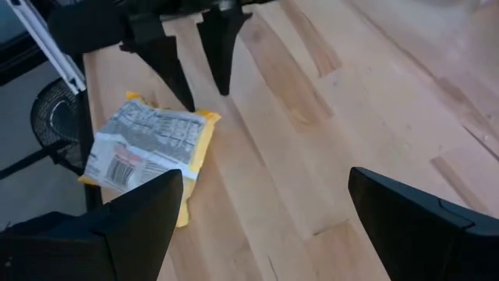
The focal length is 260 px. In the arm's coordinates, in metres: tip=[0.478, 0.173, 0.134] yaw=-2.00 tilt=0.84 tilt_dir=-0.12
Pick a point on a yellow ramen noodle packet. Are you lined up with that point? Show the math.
Yellow ramen noodle packet: pixel (151, 140)
Where the gripper would land if it went straight down: (310, 221)
Offset right in the picture ≈ -0.145 m
Offset up in the picture ≈ 0.076 m
Picture right, in the arm's axes = (cos(yaw), sin(yaw)) = (cos(-2.00), sin(-2.00)) = (-0.416, -0.909)
Picture up, in the arm's axes = (-sin(yaw), cos(yaw)) = (0.909, -0.416)
Move = offset right × picture right + offset up × picture up = -0.145 × (-0.416, -0.909) + 0.076 × (0.909, -0.416) = (0.129, 0.100) m
Target = tip + move = (0.478, 0.173) + (0.129, 0.100) = (0.607, 0.273) m
Length of the move = √(0.129² + 0.100²) = 0.163 m
Lined up (within 0.02 m)? 0.163 ≥ 0.02, so no
